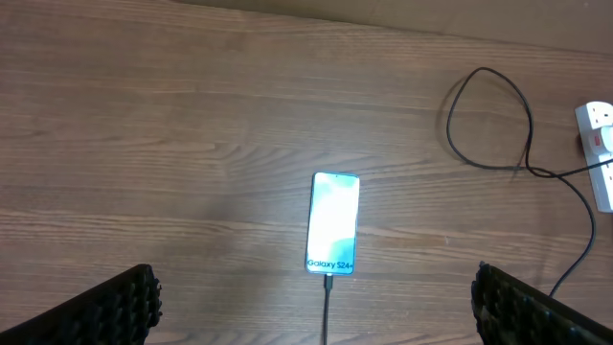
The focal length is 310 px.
Which way must the socket move to reach the phone, left or right?
Answer:
left
Is the phone narrow enough to fit between fingers with a 2 inches opening?
Answer:
no
relative to the socket, is the phone down or up in the photo
Answer:
down
